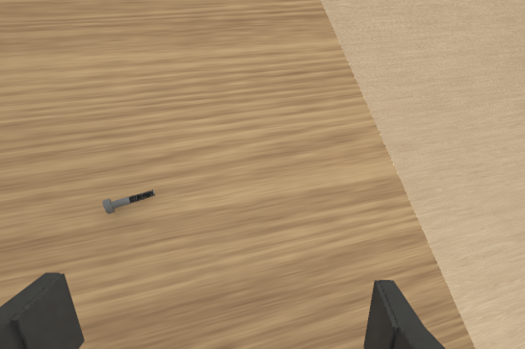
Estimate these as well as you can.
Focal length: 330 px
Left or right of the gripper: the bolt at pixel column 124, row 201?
I'd say left.
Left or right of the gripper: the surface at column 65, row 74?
I'd say left.
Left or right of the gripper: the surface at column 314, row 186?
I'd say right.
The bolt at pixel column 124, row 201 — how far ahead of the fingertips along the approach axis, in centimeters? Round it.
That'd be 16cm.
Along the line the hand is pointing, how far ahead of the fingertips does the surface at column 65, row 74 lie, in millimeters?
About 250mm, forward only.
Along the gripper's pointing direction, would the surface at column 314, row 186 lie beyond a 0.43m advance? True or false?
false
